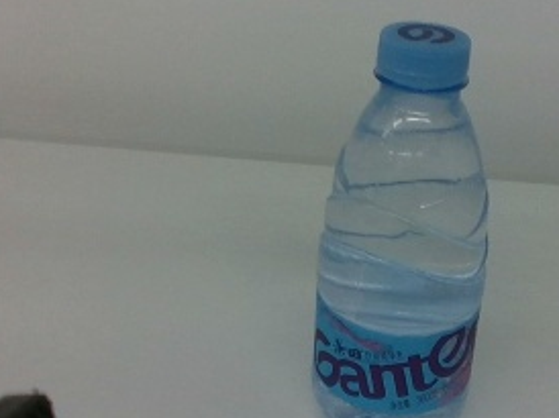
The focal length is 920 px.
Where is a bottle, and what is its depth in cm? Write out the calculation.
Location: (402, 241)
Endpoints: (326, 228), (486, 243)
Size in pixels = sqrt((486 - 326)**2 + (243 - 228)**2) = 161 px
Actual size ~ 6.0 cm
Depth = focal length * actual size / size in pixels = 920 * 6.0 / 161 = 34.3 cm
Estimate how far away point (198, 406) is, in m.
0.395
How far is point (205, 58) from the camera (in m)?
0.613
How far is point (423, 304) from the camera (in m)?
0.337
